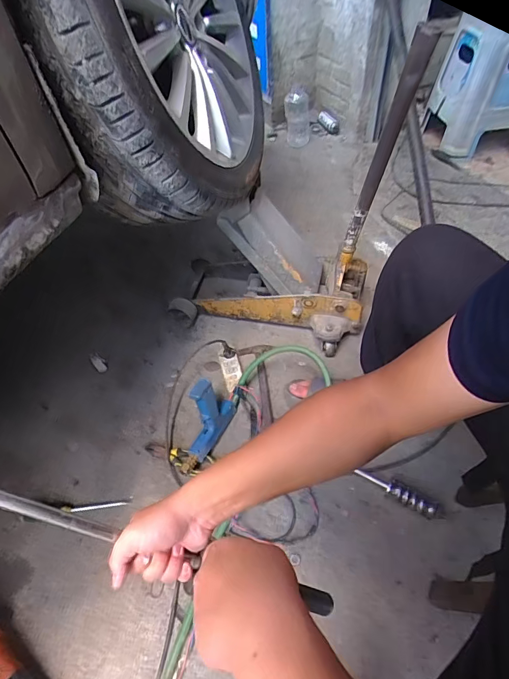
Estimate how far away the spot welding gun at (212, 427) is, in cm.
93.4
